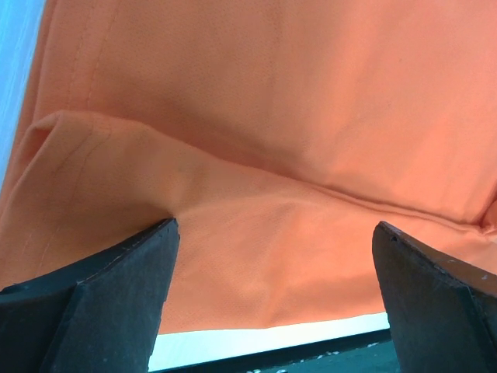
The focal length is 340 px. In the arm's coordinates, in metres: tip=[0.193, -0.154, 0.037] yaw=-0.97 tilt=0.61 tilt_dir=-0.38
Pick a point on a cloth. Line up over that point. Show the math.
Cloth: pixel (310, 116)
Spot straight below the gripper: (254, 210)
Error right in the image ~ 0.033 m
Error up in the image ~ 0.039 m
Image right, in the arm's axes = (cos(yaw), sin(yaw)) = (cos(-0.97), sin(-0.97)) = (0.565, -0.825)
Image up, in the arm's axes = (-sin(yaw), cos(yaw)) = (0.825, 0.565)
Move = error right * image right + error up * image up = 0.033 * (0.565, -0.825) + 0.039 * (0.825, 0.565) = (0.051, -0.005) m
Goal = tip + move = (0.193, -0.154) + (0.051, -0.005) = (0.244, -0.159) m
Distance to move = sqrt(0.051**2 + (-0.005)**2) = 0.051 m
Lined up before the move (within 0.02 m)? 0.051 >= 0.02, so no
